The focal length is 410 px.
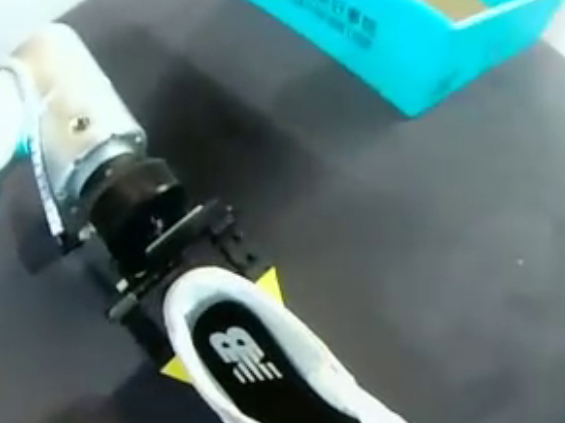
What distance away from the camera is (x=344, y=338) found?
0.343 meters

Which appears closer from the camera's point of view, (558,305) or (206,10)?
(558,305)

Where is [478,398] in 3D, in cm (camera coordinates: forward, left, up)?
(31.1, -17.5, -16.8)

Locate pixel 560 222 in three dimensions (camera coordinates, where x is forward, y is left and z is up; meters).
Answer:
(0.388, -0.308, 0.003)

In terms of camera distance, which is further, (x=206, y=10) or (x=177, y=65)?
(x=206, y=10)

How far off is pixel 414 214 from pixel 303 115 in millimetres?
165

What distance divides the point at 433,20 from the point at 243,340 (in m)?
0.322

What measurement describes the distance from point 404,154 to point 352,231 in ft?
0.361

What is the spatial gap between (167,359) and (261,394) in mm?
78

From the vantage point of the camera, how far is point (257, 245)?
0.385 m

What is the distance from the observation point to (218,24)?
20.89 inches

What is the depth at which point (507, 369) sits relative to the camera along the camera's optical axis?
12.61 inches

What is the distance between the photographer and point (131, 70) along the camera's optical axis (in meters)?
0.501

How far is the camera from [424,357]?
0.331 m

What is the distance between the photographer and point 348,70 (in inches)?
18.88

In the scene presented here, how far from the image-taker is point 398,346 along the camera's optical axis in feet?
1.107

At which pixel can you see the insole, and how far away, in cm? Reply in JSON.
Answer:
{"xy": [296, 398], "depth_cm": 29.0}

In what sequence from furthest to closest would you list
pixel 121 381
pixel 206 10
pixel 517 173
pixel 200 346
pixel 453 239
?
pixel 206 10
pixel 517 173
pixel 453 239
pixel 121 381
pixel 200 346
